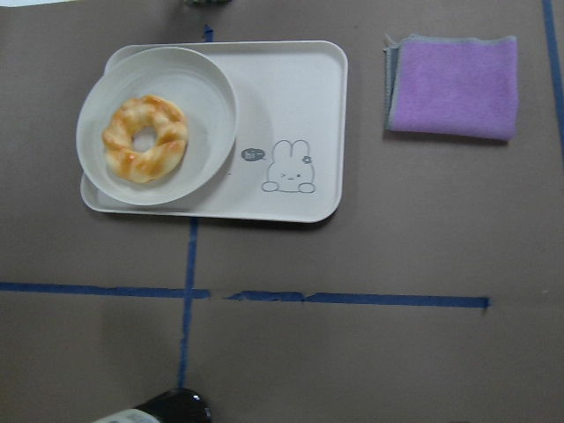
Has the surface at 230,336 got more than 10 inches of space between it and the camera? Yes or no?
yes

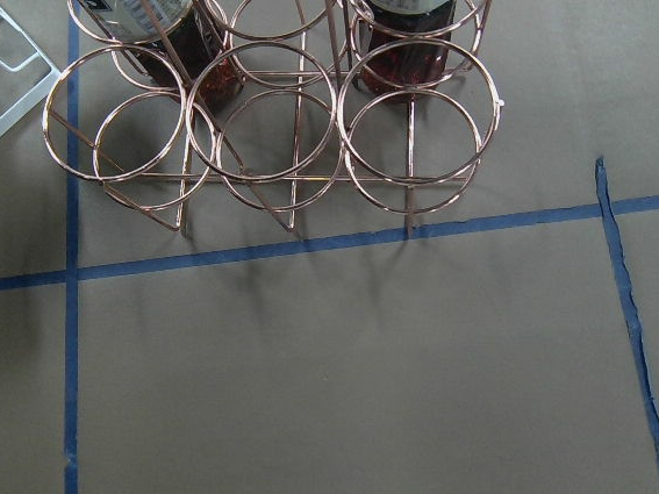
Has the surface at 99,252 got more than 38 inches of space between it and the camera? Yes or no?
no

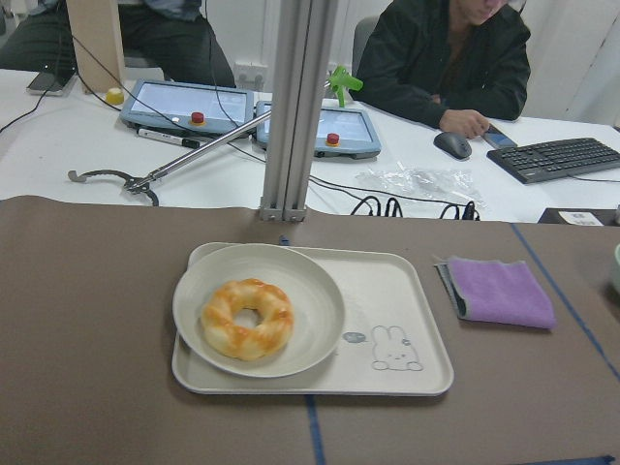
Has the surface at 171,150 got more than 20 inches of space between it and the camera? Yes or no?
yes

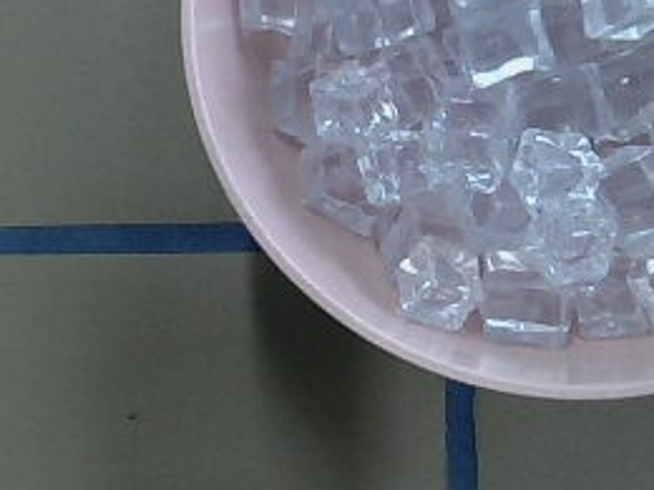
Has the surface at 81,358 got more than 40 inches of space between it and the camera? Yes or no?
no

